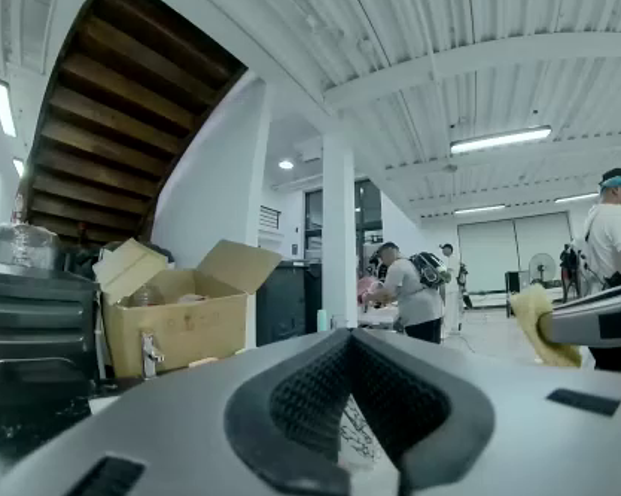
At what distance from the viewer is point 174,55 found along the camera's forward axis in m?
1.179

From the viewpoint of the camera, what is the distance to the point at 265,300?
1.522 m

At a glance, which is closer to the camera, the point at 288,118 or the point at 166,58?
the point at 166,58

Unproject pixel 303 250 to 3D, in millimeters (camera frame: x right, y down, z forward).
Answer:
(-163, 67, 4866)

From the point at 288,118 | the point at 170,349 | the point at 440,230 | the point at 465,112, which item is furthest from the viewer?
the point at 440,230

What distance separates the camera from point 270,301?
1552 millimetres

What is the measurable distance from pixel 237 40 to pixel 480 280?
5425 millimetres

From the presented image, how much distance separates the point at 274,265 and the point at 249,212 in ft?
1.446

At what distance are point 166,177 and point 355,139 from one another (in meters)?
1.964

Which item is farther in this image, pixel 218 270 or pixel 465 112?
pixel 465 112

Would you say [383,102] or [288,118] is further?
[288,118]

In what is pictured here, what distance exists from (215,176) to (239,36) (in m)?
0.994

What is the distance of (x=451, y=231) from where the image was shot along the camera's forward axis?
4.164 m

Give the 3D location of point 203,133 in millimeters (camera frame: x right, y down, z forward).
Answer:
(-1022, -1027, 1860)

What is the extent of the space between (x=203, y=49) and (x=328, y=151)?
138.7 centimetres

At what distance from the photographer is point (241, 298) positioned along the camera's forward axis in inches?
38.35

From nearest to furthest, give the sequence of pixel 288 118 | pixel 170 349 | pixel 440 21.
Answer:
pixel 170 349
pixel 440 21
pixel 288 118

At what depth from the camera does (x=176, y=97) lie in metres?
1.445

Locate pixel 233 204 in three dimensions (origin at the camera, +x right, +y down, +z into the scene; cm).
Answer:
(-51.0, -27.4, 143.9)

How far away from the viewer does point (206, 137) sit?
72.57 inches

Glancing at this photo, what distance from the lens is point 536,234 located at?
10.886ft

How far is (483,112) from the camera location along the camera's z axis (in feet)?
5.579

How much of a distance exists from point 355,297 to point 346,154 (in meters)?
1.342
